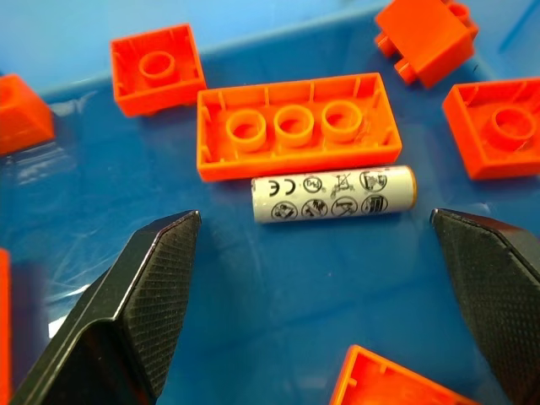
how far away is the spot at pixel [375, 266] from the camera in this shot
[A] 0.057 m
[B] 0.031 m
[C] 0.103 m
Answer: [C]
Tell me the distance from the viewpoint to the spot at pixel [235, 99].
[A] 0.114 m
[B] 0.067 m
[C] 0.023 m
[D] 0.039 m
Answer: [A]
The long orange brick at [296, 125] — depth?
[A] 0.113 m
[B] 0.164 m
Answer: [A]
